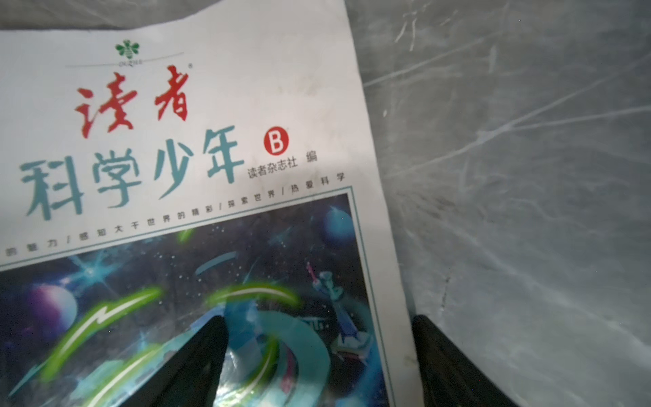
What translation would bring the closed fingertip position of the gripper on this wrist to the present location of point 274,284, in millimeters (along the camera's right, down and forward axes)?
(-17, -16, 2)

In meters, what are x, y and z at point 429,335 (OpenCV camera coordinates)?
(0.039, 0.045, 0.079)

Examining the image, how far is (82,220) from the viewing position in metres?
0.100

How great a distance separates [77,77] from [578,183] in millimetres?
223

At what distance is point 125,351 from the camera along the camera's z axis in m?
0.097

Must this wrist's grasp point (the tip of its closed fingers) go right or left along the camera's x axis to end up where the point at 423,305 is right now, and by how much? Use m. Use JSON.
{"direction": "right", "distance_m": 0.045}

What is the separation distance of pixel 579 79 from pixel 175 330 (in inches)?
7.68

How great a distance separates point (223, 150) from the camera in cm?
10.0

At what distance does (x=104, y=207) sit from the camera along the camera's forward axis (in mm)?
100

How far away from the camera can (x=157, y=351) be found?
3.80 inches

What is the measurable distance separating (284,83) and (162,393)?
107mm

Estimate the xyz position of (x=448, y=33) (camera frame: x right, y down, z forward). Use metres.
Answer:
(0.056, -0.066, 0.097)

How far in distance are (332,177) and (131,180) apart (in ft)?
0.290

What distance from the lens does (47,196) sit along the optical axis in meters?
0.102

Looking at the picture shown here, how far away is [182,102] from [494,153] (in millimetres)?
137

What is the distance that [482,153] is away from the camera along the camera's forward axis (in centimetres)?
9.6

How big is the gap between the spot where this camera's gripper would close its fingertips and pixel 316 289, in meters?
0.015

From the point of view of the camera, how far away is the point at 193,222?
9.8cm

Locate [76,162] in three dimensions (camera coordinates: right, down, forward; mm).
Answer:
(-108, -14, 102)

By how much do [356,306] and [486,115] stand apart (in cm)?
9.3

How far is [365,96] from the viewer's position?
0.099m

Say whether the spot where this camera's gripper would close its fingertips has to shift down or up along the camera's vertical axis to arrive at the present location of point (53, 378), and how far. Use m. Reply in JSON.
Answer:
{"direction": "down", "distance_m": 0.022}
